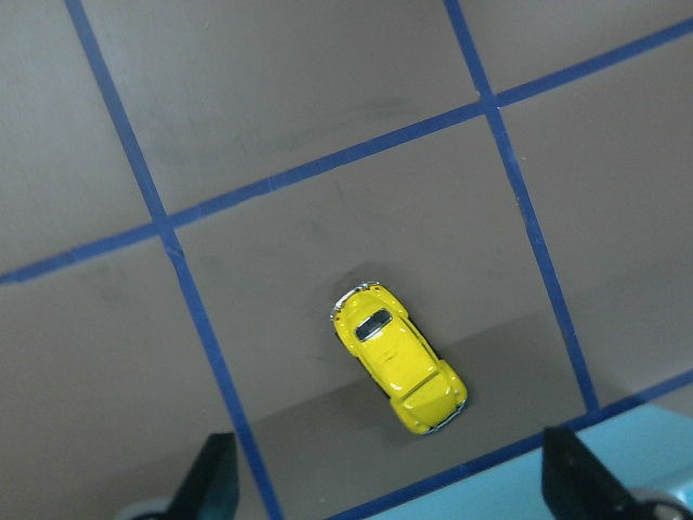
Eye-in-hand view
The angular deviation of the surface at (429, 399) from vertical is 79 degrees.
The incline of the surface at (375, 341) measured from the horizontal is 12 degrees.
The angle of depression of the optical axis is 86 degrees.
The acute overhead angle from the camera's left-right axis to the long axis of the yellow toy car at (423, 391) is 53 degrees.
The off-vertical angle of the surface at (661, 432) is 2 degrees.
